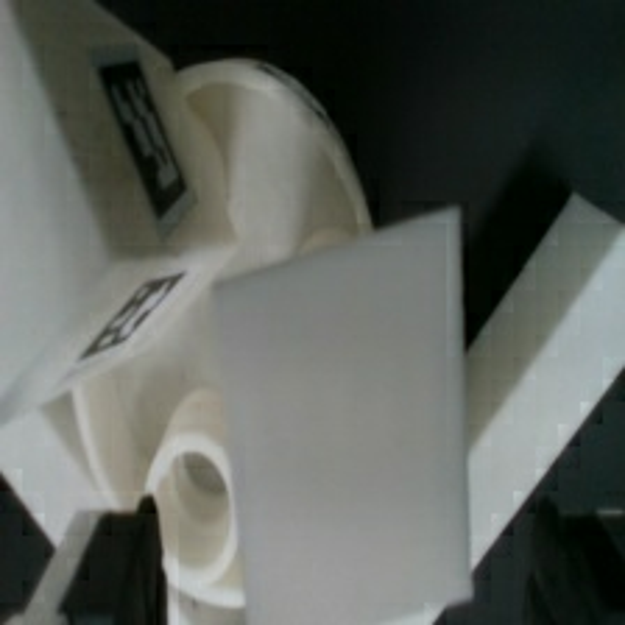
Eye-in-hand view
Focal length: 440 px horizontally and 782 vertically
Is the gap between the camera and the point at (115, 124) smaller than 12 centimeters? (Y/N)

Y

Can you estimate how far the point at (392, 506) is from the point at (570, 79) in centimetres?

12.8 centimeters

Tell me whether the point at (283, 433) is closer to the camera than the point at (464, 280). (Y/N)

Y

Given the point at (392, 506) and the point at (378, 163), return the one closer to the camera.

the point at (392, 506)

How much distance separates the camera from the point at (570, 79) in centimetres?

15.2 centimeters

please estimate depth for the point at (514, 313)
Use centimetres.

15.4 centimeters

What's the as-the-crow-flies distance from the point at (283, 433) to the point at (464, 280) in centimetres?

11.6 centimeters

